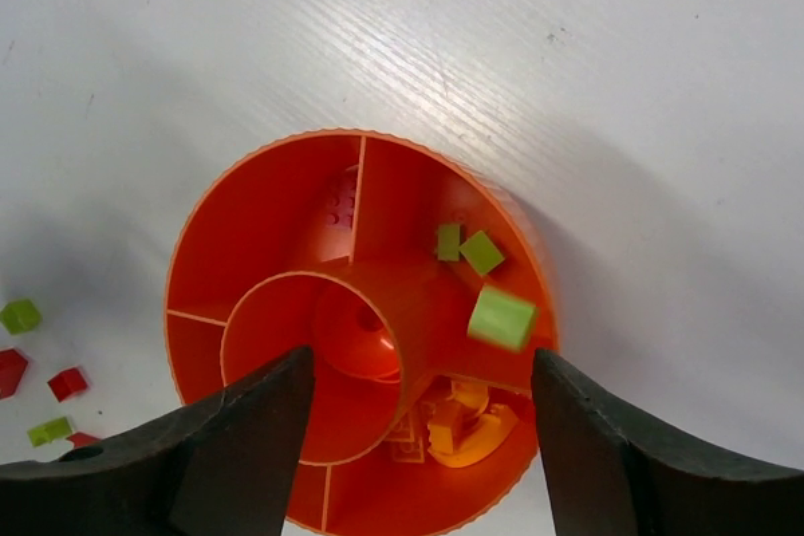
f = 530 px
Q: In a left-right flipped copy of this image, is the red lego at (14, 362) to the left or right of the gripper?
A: right
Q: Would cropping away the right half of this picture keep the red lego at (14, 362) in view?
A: yes
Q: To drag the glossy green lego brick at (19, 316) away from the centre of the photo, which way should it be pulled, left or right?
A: left
